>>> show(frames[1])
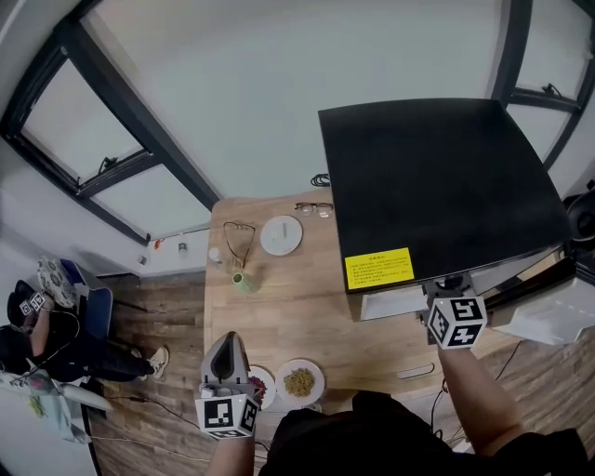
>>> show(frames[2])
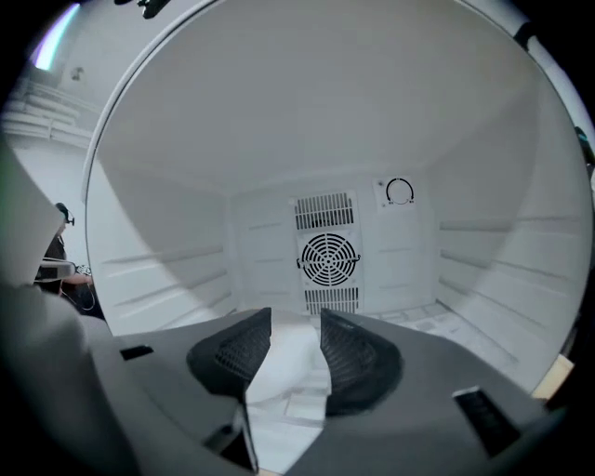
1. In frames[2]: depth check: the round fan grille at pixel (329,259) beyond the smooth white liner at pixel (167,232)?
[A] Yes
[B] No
A
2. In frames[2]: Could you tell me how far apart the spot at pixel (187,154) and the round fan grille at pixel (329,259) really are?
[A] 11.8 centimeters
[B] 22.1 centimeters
B
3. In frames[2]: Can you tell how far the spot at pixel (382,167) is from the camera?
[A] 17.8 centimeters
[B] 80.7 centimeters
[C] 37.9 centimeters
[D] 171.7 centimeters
A
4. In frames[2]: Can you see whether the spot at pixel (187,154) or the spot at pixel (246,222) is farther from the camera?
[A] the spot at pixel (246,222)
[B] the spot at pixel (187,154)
A
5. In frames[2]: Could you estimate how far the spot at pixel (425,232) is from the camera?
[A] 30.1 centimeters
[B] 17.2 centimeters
B
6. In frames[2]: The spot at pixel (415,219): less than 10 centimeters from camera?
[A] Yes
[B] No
B
